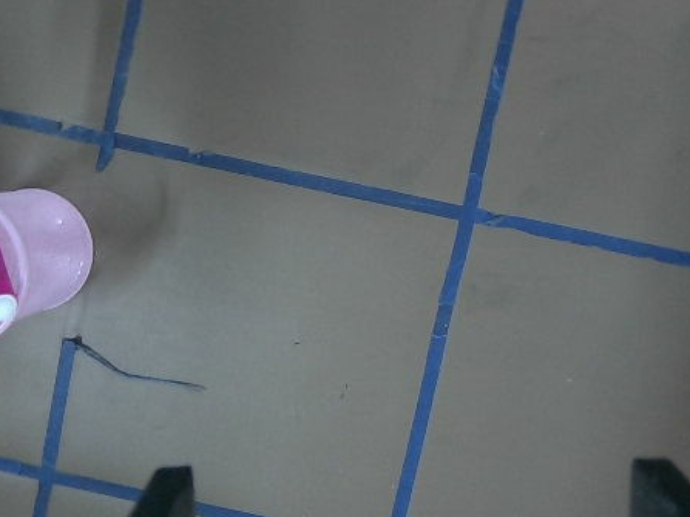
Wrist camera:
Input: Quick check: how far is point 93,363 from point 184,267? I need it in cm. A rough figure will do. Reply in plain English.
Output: The distance from point 93,363 to point 184,267 is 9 centimeters.
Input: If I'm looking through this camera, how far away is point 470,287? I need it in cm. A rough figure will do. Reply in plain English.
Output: In camera coordinates, point 470,287 has a depth of 48 centimeters.
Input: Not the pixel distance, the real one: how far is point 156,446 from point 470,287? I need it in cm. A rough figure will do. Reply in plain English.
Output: Going straight from point 156,446 to point 470,287 covers 24 centimeters.
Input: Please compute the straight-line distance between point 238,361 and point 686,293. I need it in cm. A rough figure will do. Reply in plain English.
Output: The vector from point 238,361 to point 686,293 has a length of 30 centimeters.
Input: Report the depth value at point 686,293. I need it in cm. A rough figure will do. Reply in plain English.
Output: In this image, the depth of point 686,293 is roughly 47 centimeters.
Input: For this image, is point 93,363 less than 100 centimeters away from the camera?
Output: yes
